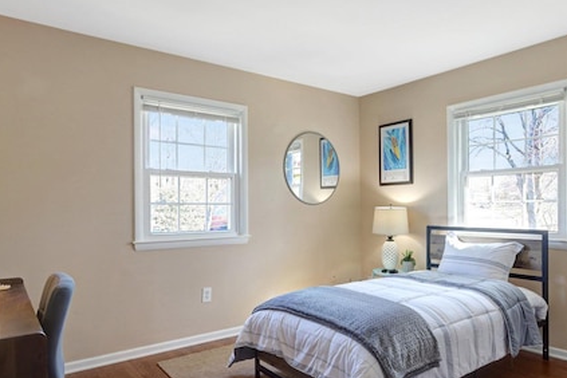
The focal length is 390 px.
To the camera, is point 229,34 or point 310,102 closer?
point 229,34

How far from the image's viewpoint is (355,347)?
1.95m

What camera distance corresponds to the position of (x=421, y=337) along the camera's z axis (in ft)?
6.83

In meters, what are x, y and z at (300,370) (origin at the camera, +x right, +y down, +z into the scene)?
(0.10, 1.05, 2.22)

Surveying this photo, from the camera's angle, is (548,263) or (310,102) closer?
(548,263)

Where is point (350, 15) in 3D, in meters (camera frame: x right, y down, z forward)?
(0.46, -1.18, 2.77)

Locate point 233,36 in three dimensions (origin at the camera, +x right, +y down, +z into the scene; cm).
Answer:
(-38, -116, 309)

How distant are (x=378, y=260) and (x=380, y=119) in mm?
1610

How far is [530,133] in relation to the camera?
11.0 feet

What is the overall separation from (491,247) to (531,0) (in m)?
1.81

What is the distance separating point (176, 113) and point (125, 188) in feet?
2.62

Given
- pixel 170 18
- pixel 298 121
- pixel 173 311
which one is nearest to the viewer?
pixel 170 18

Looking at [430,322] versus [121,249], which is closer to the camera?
[430,322]

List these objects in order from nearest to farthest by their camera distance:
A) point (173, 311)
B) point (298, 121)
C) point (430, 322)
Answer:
point (430, 322) < point (173, 311) < point (298, 121)

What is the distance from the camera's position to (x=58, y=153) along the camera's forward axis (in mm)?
2887

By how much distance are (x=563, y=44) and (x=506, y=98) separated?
0.54 meters

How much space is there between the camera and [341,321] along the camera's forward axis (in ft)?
7.00

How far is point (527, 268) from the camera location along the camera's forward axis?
10.3 ft

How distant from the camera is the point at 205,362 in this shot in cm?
301

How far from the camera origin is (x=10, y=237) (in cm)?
268

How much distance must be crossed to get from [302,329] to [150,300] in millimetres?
1531

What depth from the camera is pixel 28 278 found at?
2.73 m

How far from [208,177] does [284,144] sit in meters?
0.92
